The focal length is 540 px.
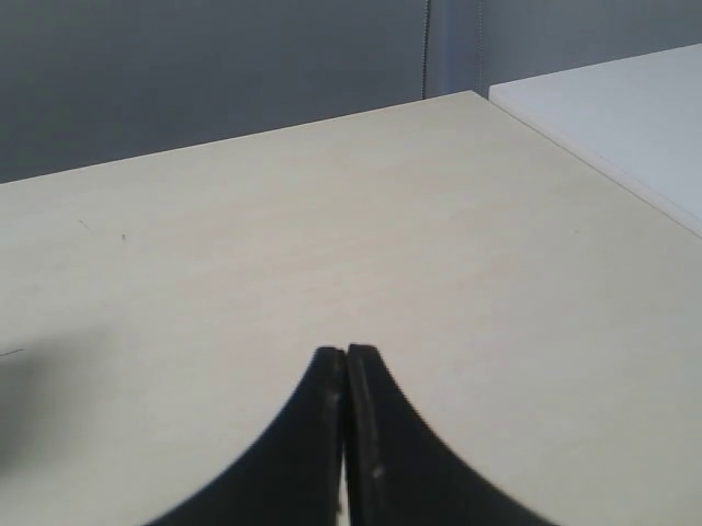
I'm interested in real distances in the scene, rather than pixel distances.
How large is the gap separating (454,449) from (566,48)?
0.744 meters

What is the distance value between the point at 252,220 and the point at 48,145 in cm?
49.7

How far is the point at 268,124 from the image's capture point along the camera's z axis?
899 mm

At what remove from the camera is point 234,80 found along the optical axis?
842 mm

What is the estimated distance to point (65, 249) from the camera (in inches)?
19.08

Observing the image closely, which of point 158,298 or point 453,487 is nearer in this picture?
point 453,487

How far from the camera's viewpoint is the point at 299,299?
0.403 m

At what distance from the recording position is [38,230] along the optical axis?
1.687 ft

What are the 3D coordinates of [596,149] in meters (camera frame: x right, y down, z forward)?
(0.244, -0.091, 0.540)

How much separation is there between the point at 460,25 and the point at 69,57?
24.47 inches

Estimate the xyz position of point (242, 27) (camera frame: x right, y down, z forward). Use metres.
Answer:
(-0.158, -0.316, 0.805)

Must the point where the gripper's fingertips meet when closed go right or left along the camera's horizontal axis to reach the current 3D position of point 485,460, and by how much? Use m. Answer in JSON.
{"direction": "right", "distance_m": 0.072}

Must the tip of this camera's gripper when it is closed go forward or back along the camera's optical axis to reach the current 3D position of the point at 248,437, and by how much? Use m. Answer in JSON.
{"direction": "forward", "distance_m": 0.191}

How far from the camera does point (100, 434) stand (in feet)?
1.060

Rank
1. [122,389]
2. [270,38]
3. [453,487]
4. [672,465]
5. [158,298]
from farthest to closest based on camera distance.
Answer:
[270,38], [158,298], [122,389], [672,465], [453,487]

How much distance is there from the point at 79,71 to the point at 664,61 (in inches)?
31.27

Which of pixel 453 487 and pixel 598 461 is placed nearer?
pixel 453 487

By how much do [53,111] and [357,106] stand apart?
0.465 meters

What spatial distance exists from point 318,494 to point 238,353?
31.2 cm

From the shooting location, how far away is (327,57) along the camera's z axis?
0.868 metres

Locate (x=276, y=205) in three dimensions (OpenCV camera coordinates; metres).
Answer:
(-0.069, -0.034, 0.515)

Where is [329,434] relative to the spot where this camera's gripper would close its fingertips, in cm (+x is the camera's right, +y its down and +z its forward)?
(-0.2, -0.3, -3.9)

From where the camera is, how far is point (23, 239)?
1.654 ft

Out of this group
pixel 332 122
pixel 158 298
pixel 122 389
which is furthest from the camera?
pixel 332 122

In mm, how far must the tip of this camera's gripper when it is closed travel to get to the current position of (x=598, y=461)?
223

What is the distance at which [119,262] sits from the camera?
18.19 inches
